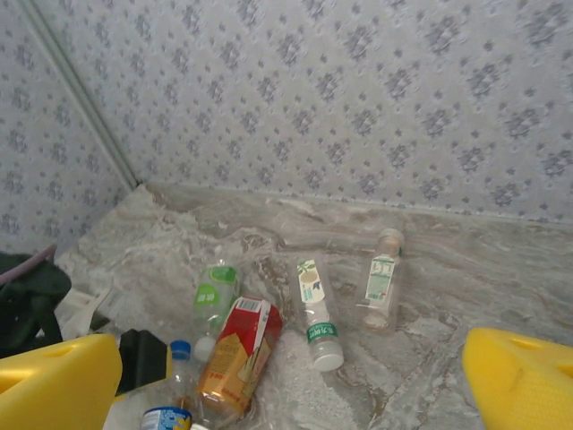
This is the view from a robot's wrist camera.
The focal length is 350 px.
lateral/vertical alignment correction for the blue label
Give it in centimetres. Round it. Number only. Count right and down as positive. (-14, 30)
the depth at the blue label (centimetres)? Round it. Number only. 39
